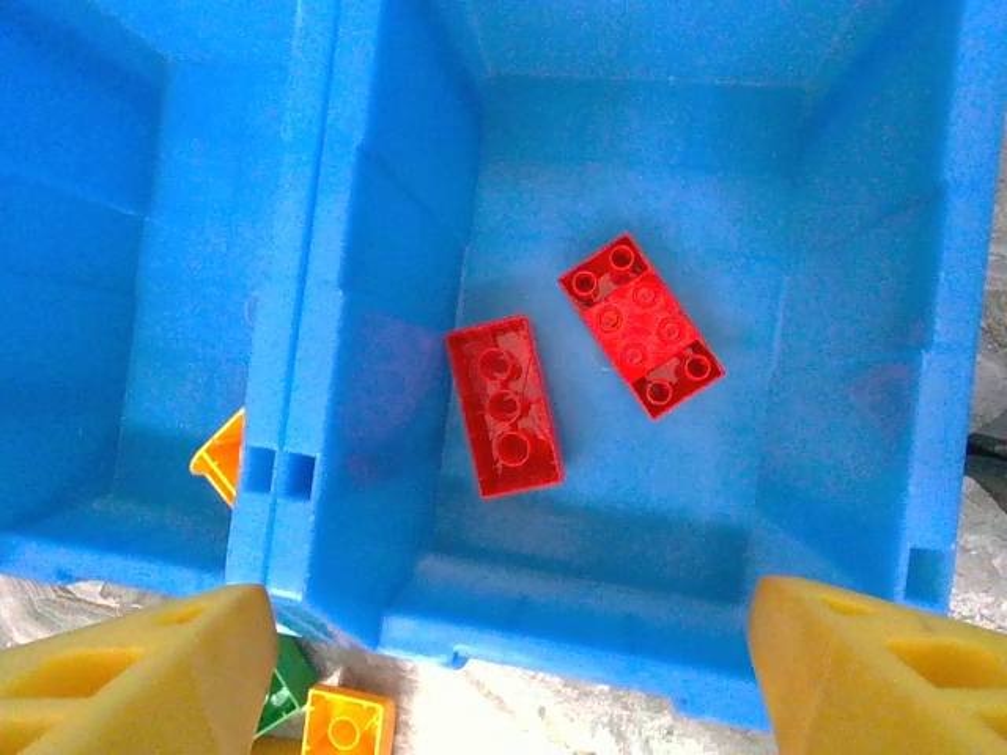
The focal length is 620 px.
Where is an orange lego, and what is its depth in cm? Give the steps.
Pixel: (351, 722)
Edge pixels: (307, 720), (394, 720)
Apparent span = 394 - 307 = 87 px
True span ≈ 3.4 cm
Depth = focal length · true span / apparent span = 620 · 3.4 / 87 = 24.2 cm
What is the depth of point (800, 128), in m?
0.23
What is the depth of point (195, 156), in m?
0.28
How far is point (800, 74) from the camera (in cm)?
23.0
